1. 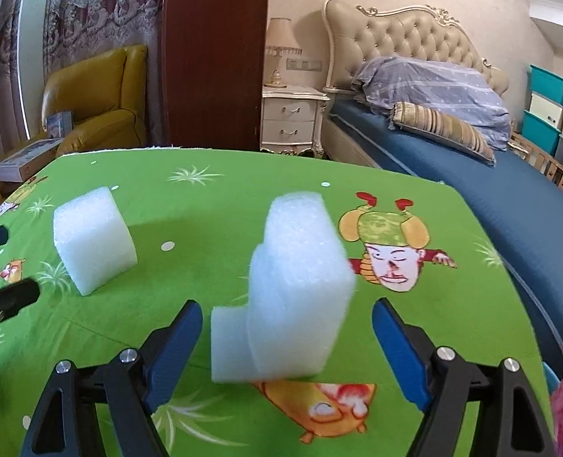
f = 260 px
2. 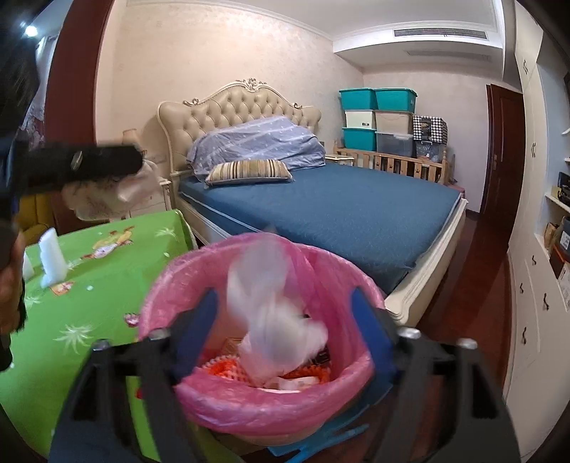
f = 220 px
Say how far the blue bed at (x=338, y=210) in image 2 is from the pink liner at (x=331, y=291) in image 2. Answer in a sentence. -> The Euclidean distance from the blue bed at (x=338, y=210) in image 2 to the pink liner at (x=331, y=291) in image 2 measures 26.0 in.
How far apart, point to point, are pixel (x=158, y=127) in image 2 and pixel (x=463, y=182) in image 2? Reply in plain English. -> Straight-line distance, pixel (x=158, y=127) in image 2 to pixel (x=463, y=182) in image 2: 161.9 in.
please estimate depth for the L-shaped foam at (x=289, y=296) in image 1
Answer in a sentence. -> By my estimate, the L-shaped foam at (x=289, y=296) in image 1 is 3.5 in from the camera.
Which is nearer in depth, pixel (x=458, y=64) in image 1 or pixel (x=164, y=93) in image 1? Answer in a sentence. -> Between pixel (x=458, y=64) in image 1 and pixel (x=164, y=93) in image 1, the one closer to the camera is pixel (x=164, y=93) in image 1.
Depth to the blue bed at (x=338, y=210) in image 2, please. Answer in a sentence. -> The range from the camera to the blue bed at (x=338, y=210) in image 2 is 34.7 in.
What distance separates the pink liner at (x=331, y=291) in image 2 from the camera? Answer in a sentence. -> The pink liner at (x=331, y=291) in image 2 appears at a camera distance of 10.5 in.
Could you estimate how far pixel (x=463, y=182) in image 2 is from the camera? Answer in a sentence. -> The distance between the lens and pixel (x=463, y=182) in image 2 is 99.6 in.
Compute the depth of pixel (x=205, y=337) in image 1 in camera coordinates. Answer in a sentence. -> The distance from the camera to pixel (x=205, y=337) in image 1 is 5.7 in.
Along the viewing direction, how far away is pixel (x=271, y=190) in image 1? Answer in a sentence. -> By my estimate, pixel (x=271, y=190) in image 1 is 11.3 in from the camera.
